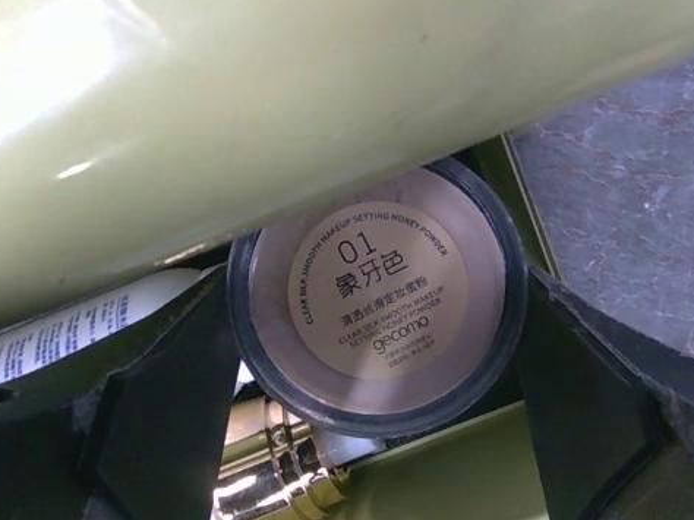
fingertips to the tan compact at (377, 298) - 2.6 centimetres.
